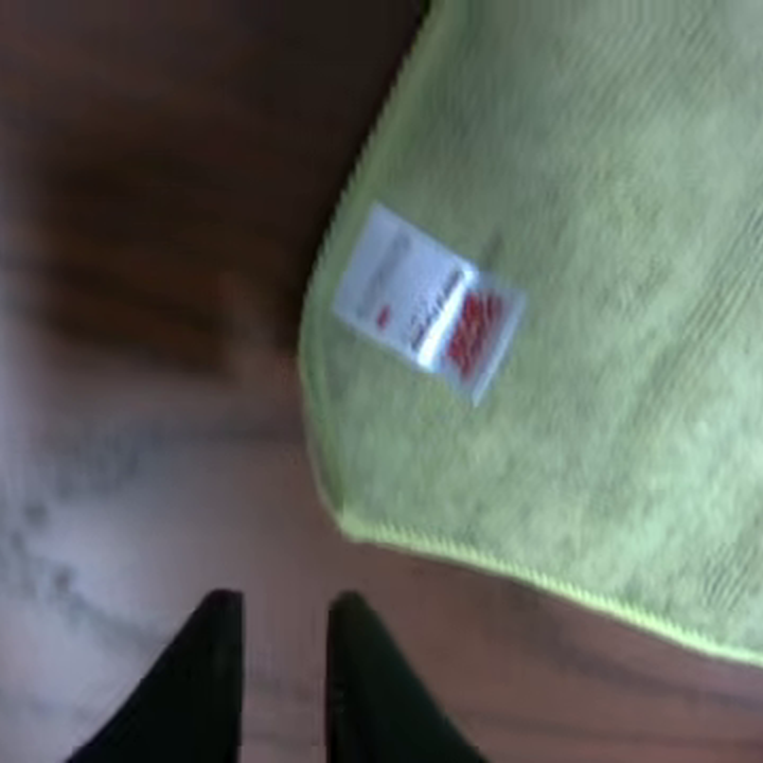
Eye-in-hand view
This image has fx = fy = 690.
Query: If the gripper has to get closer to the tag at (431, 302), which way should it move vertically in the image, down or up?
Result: up
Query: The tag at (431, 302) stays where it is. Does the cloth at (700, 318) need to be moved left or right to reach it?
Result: left
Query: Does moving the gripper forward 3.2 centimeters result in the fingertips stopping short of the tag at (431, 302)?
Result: yes
